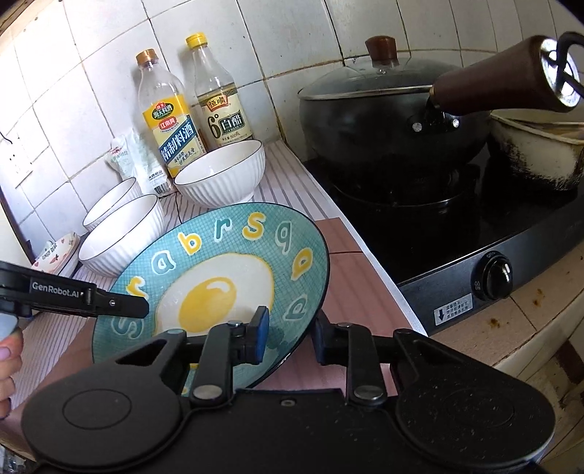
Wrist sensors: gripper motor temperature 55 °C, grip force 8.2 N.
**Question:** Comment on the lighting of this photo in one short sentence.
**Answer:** The scene is evenly and brightly lit, with most details easy to see.

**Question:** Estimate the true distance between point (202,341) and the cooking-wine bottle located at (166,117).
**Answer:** 400 mm.

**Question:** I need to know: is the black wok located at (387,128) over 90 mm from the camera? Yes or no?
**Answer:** Yes.

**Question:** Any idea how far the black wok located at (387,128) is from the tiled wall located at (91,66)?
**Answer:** 523 mm.

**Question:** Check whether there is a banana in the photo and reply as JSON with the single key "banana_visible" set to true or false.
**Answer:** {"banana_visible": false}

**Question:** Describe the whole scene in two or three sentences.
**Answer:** This is a kitchen counter beside a black stove, with a tiled wall behind. A light blue patterned plate is held up in the foreground by a black gripper, with white bowls and two bottles behind it. A dark pot with a lid sits on the stove.

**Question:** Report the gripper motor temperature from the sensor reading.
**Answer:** 55 °C

